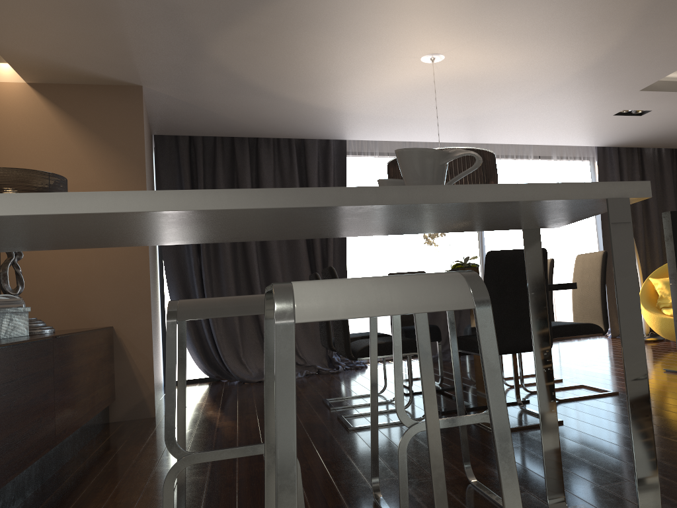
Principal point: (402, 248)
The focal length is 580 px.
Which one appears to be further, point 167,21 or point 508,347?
point 167,21

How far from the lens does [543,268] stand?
201cm

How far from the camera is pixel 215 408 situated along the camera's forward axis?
4.45 meters

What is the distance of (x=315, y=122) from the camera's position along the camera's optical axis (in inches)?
225

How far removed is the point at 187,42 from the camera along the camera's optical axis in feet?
12.4

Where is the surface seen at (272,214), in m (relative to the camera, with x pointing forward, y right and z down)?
(1.26, -0.28, -0.07)

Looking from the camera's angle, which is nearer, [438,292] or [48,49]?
[438,292]

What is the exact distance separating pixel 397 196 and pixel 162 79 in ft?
12.4

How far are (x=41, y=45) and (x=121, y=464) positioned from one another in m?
2.64

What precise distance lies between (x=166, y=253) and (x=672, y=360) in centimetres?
497

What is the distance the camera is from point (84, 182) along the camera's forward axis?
14.1 ft

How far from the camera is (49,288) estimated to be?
416 centimetres

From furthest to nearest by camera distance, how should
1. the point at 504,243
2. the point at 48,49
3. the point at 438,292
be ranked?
the point at 504,243 → the point at 48,49 → the point at 438,292

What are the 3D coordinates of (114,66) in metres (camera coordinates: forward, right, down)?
(4.08, -2.02, -1.27)

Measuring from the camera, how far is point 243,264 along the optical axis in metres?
6.15

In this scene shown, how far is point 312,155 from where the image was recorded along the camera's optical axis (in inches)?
255

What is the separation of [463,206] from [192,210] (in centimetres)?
59

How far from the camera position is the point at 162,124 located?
541 cm

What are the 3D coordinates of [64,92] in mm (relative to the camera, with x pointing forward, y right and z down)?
(4310, -2504, -1155)

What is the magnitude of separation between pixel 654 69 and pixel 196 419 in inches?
180

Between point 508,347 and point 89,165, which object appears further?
point 89,165

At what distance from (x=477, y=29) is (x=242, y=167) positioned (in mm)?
3208

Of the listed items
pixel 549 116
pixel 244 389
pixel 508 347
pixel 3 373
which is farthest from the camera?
pixel 549 116
